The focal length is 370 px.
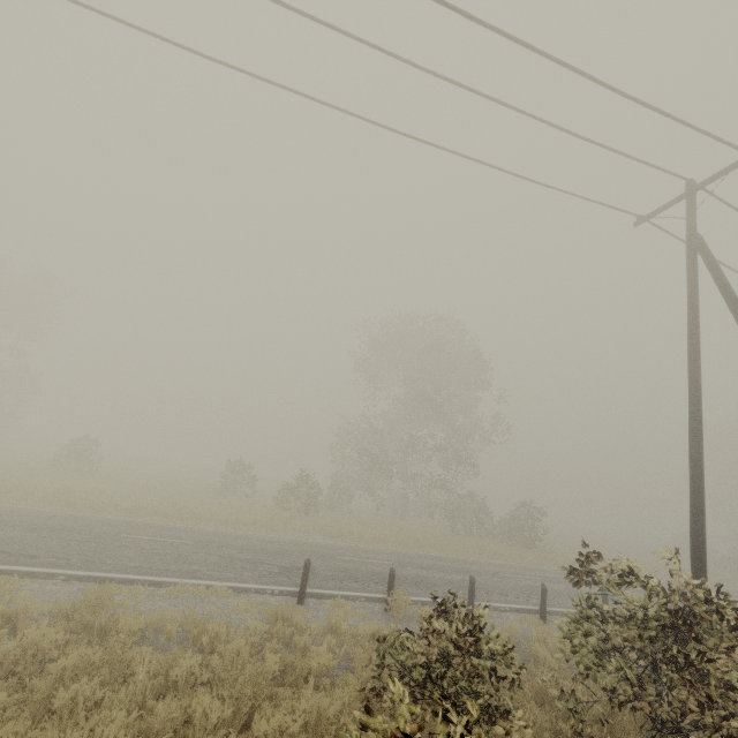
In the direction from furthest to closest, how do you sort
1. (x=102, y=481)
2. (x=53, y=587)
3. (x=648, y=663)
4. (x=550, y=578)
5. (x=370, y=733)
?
(x=102, y=481) > (x=550, y=578) > (x=53, y=587) > (x=648, y=663) > (x=370, y=733)

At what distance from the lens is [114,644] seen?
549cm

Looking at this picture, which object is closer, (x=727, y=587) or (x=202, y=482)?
(x=727, y=587)

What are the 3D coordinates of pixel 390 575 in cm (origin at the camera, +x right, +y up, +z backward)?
(60, -578, -1030)

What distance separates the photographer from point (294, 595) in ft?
32.6

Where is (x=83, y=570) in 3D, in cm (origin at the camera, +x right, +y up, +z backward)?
(-691, -487, -893)

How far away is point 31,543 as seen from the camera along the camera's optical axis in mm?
9938

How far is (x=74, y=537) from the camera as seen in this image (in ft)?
36.1

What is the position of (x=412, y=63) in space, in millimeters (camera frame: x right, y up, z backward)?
(848, 5983, -7238)

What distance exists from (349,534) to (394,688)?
19.8 meters

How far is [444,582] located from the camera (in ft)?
43.3

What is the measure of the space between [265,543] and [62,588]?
7189 millimetres

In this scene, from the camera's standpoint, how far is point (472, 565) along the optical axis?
56.0 feet

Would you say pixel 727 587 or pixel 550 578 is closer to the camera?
pixel 550 578

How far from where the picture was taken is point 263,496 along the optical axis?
105ft

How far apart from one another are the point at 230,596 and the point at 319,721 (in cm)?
521

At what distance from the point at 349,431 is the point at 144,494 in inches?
735

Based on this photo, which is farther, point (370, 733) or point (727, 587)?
point (727, 587)

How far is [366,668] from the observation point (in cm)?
707

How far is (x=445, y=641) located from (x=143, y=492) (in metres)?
24.2

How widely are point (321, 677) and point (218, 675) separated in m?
1.88

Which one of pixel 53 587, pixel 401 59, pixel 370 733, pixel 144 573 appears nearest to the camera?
pixel 370 733

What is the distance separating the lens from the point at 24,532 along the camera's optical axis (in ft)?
35.2
